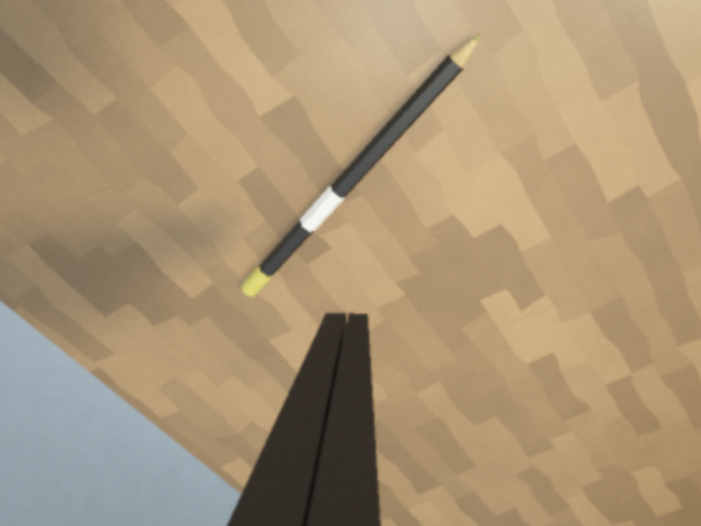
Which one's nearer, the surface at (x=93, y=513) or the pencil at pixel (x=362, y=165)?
pencil at pixel (x=362, y=165)

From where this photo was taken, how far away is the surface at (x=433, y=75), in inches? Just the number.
6.0

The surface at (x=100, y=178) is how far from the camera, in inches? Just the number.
7.7

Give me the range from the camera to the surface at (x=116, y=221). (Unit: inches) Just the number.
8.1

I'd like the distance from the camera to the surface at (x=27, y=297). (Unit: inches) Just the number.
9.2

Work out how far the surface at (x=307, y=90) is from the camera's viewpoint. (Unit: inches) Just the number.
6.6

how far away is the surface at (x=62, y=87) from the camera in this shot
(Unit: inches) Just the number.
7.0

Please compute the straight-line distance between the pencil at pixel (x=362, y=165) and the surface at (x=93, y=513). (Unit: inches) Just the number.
93.6

